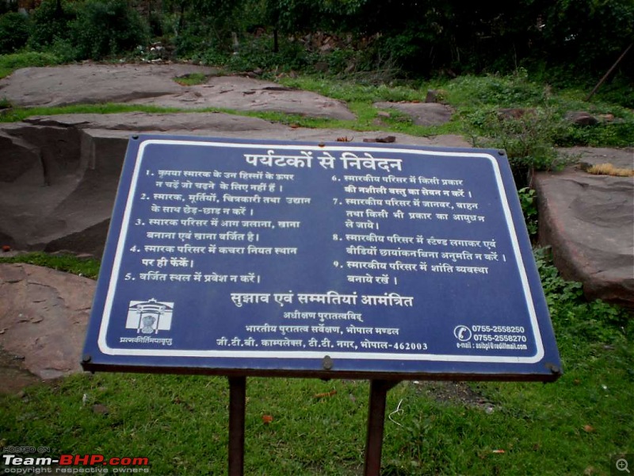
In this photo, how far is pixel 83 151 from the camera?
17.0ft

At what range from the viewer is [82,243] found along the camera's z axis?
4.68 meters

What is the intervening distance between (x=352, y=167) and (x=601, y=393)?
7.32ft

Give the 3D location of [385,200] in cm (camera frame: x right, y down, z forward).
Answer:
(28, -15, 222)

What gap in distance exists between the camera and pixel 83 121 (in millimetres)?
5391

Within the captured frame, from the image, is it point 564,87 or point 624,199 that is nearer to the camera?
point 624,199

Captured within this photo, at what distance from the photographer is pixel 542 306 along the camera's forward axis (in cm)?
201

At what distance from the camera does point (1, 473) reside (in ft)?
8.61

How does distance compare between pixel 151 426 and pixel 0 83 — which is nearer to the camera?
pixel 151 426

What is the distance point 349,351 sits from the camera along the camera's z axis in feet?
6.08

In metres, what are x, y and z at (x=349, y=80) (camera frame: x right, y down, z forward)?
(0.60, -2.95, 10.35)

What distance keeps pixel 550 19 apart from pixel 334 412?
1045 cm

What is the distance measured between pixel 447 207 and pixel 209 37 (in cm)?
1178

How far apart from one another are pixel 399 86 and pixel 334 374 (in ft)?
28.0

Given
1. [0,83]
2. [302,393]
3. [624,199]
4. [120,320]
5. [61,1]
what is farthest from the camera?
[61,1]

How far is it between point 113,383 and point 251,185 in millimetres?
1818

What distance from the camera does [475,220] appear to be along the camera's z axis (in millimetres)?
2191

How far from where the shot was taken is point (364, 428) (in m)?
3.08

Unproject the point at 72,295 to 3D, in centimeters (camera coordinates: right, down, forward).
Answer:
(-179, 42, 405)

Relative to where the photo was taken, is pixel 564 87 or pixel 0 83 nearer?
pixel 0 83

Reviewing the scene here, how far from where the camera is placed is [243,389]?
210 cm

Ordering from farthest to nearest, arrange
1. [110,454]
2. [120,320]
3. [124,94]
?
1. [124,94]
2. [110,454]
3. [120,320]

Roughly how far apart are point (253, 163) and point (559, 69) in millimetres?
10660
